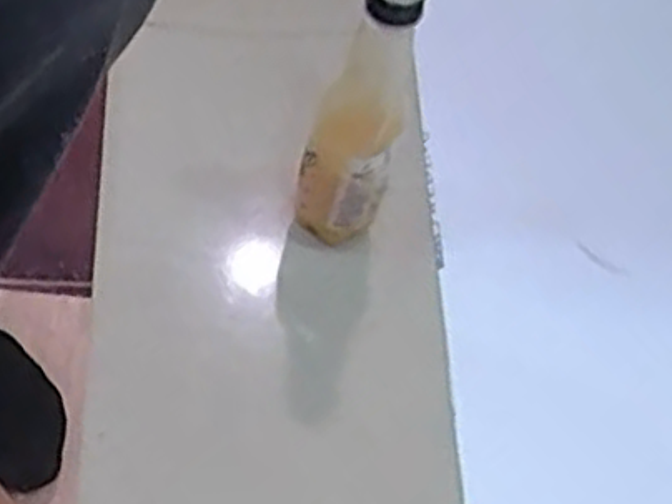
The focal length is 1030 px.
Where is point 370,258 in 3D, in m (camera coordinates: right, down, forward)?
(0.021, 0.005, 0.695)

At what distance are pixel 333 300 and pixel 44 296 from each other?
0.605 ft

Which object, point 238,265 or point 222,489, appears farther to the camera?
point 238,265

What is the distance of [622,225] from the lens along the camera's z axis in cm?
103.9

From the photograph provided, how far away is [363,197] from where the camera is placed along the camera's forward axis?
0.66 metres

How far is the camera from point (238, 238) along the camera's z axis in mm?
681

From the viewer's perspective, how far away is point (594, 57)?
114.7 centimetres

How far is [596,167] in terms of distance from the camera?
1100 mm

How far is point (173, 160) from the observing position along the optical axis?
695 millimetres

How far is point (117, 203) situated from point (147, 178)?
0.03 metres

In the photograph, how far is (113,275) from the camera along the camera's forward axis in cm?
65.1

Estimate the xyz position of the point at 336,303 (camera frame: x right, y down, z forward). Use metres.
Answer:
(0.000, 0.033, 0.669)

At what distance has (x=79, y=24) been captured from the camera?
0.949ft

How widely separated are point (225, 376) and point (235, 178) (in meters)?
0.15

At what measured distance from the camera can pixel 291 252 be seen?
695mm

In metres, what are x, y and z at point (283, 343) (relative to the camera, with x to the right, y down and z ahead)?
(-0.033, 0.058, 0.648)

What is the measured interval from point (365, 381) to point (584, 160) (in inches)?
21.91

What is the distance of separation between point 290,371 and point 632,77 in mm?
594

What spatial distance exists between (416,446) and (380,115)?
0.20m
